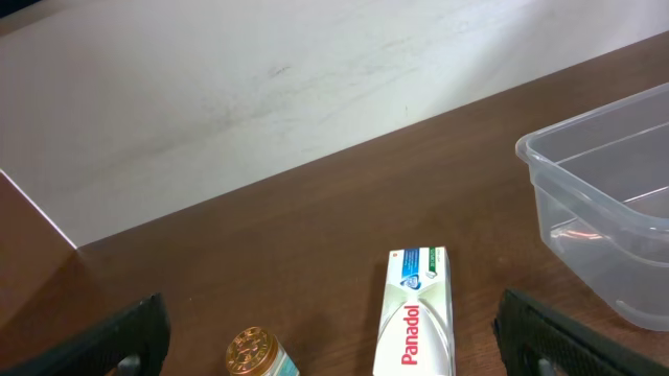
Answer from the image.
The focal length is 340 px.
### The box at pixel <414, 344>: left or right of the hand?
Right

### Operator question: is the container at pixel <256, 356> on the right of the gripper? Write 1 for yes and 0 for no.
0

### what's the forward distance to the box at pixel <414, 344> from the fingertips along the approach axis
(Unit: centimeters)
9.2 cm

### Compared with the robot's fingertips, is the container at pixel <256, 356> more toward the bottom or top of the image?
Bottom

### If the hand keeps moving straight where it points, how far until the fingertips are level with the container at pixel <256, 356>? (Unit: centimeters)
8.5 cm

